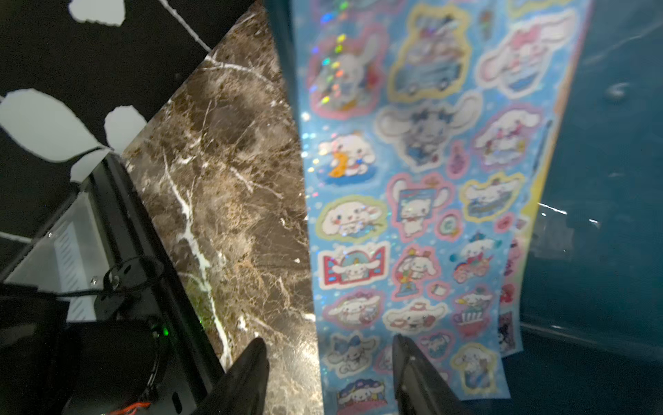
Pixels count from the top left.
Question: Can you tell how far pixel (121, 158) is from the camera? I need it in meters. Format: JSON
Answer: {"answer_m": 0.342}

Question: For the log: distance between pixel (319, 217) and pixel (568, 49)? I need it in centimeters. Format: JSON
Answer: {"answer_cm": 9.6}

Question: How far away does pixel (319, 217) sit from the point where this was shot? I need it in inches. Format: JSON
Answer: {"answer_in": 3.2}

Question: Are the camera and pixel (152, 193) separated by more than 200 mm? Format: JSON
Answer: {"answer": true}

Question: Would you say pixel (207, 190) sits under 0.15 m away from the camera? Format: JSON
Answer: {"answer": false}

